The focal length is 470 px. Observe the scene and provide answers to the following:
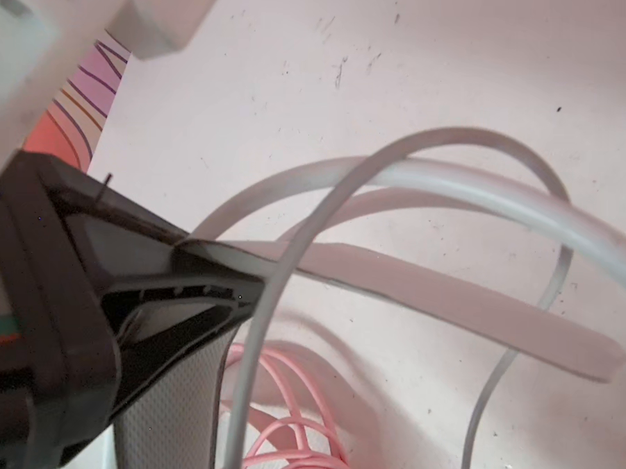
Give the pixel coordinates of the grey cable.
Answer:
[245, 385]

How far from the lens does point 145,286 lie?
0.362 feet

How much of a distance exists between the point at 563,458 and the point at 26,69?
26.6 cm

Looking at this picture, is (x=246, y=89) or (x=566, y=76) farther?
(x=246, y=89)

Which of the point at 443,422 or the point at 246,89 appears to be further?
the point at 246,89

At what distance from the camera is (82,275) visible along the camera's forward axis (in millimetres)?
89

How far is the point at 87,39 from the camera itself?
7.1 cm

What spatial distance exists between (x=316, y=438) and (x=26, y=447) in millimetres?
261

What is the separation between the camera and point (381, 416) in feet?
0.949

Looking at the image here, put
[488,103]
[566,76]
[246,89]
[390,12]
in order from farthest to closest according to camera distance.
[246,89]
[390,12]
[488,103]
[566,76]

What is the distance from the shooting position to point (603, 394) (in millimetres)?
230

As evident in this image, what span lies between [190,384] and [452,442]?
0.171 meters

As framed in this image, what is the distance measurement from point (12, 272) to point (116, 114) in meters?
0.507

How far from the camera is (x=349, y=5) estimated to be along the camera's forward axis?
0.364 metres

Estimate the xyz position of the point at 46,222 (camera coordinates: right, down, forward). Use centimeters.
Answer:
(-5.8, -0.2, 9.8)

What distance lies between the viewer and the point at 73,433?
3.12 inches

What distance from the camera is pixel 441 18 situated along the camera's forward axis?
1.040ft

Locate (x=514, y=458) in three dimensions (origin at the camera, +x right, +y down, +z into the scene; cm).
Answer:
(10.3, 10.9, 24.6)
